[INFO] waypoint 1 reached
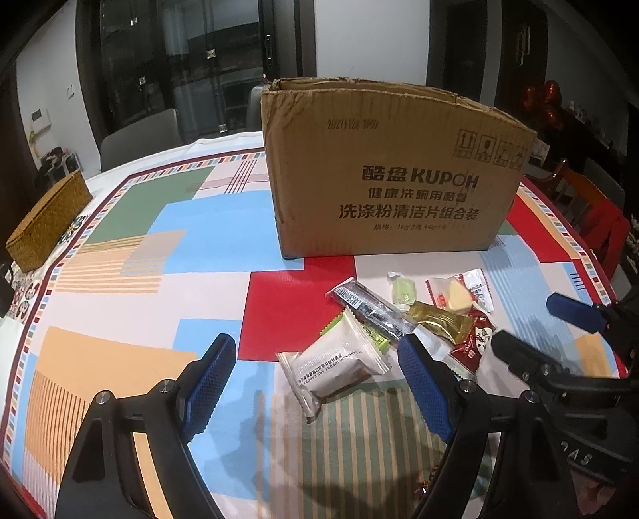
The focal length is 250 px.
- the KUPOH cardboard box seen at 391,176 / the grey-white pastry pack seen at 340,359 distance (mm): 131
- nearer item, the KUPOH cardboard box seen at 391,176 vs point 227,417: point 227,417
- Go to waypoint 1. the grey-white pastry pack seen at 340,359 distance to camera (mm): 134
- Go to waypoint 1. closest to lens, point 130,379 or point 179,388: point 179,388
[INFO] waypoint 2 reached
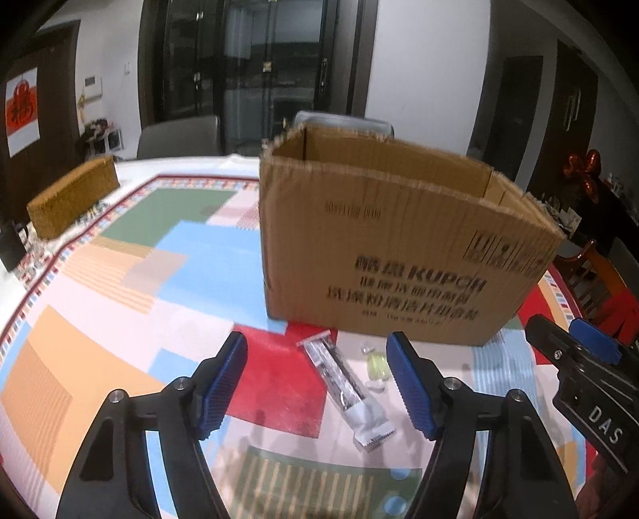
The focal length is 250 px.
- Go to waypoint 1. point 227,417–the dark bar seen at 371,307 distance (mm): 131
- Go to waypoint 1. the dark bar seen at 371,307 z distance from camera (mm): 179
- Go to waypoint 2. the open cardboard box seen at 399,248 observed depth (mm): 148
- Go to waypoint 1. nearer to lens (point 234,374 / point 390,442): point 390,442
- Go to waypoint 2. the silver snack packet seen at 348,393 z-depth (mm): 167
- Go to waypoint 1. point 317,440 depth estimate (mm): 129
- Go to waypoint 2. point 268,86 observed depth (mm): 1116
